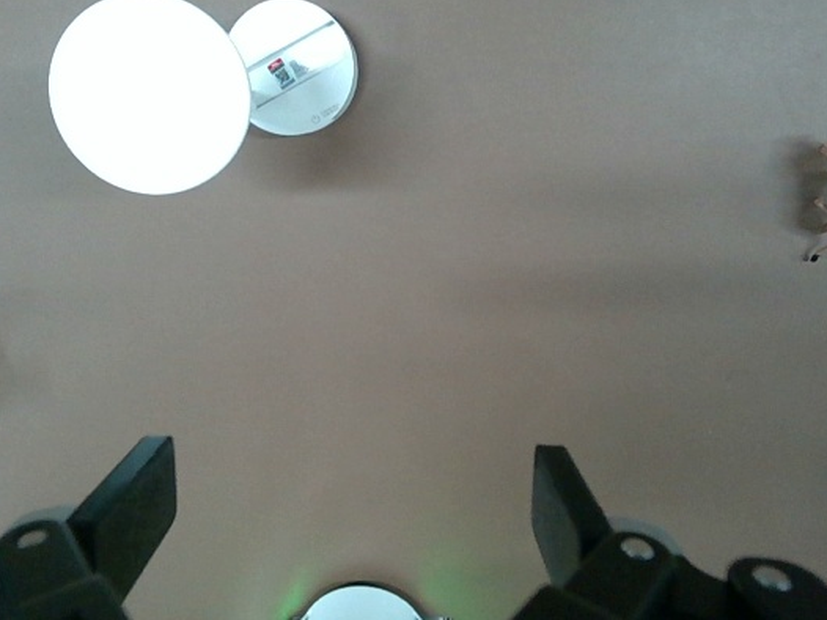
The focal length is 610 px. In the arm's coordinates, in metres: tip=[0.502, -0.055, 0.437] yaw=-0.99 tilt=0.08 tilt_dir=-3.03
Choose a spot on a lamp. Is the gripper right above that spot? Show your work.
Lamp: pixel (202, 90)
Where the gripper would land: (400, 239)
Offset right in the picture: about -0.110 m
Offset up in the picture: about 0.125 m
Picture right, in the arm's axes = (cos(yaw), sin(yaw)) = (cos(-0.99), sin(-0.99)) = (0.549, -0.836)
Picture up, in the arm's axes = (-sin(yaw), cos(yaw)) = (0.836, 0.549)
Move = offset right * picture right + offset up * picture up = -0.110 * (0.549, -0.836) + 0.125 * (0.836, 0.549) = (0.044, 0.161) m
New position = tip + move = (0.502, -0.055) + (0.044, 0.161) = (0.546, 0.106) m
Length of the move = sqrt(0.044^2 + 0.161^2) = 0.167 m
Lined up (within 0.02 m)? 0.167 >= 0.02, so no
